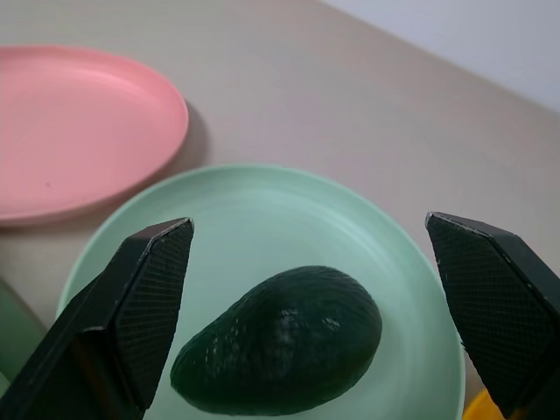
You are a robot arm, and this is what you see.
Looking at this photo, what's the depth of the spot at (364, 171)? About 11.5 in.
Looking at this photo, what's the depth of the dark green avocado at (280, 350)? About 4.7 in.
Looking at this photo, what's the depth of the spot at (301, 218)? About 9.1 in.
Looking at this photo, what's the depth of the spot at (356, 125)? About 13.5 in.
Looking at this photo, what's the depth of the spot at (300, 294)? About 5.4 in.
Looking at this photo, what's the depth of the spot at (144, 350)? About 2.6 in.
